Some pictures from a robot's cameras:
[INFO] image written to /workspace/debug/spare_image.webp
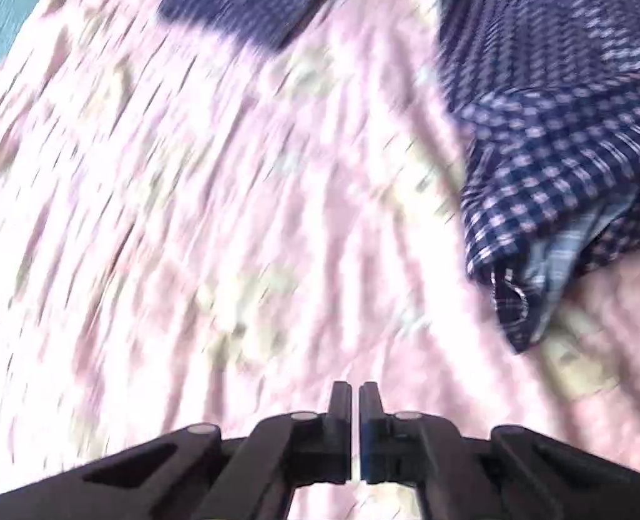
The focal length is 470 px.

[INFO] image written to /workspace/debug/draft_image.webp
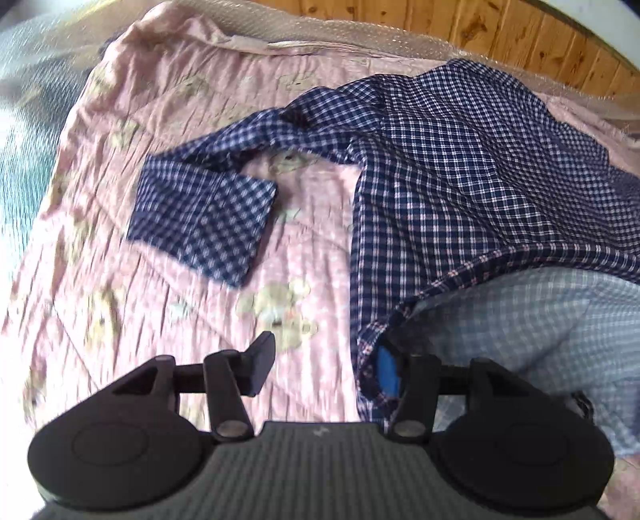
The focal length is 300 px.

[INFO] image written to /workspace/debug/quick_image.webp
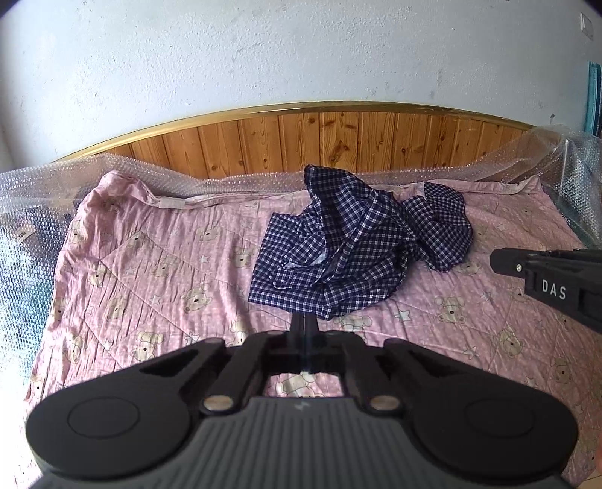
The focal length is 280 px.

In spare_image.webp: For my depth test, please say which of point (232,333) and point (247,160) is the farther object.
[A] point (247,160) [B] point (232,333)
A
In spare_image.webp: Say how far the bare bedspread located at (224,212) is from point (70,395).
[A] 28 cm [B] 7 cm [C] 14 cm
C
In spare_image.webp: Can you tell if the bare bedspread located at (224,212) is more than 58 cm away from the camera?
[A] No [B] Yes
A
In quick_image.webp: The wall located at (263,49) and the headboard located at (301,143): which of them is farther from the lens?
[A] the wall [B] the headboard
B
